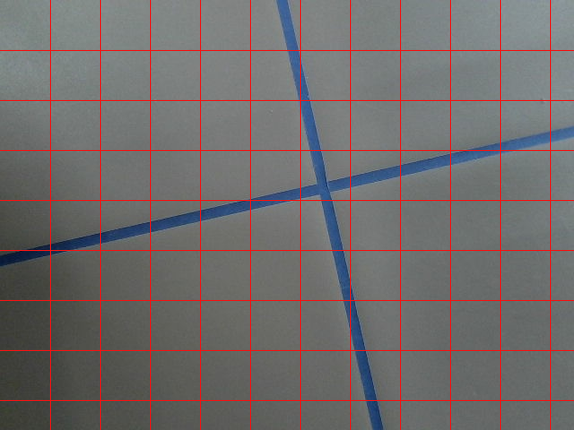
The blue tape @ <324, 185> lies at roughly 14.9 inches from the camera.
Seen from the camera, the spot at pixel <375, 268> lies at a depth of 14.9 inches.
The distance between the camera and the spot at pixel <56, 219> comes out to 15.4 inches.
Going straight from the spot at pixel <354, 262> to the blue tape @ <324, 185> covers 2.9 inches.
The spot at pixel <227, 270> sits 15.2 inches from the camera.
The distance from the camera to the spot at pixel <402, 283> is 14.9 inches.
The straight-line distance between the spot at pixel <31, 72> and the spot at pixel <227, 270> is 10.3 inches.
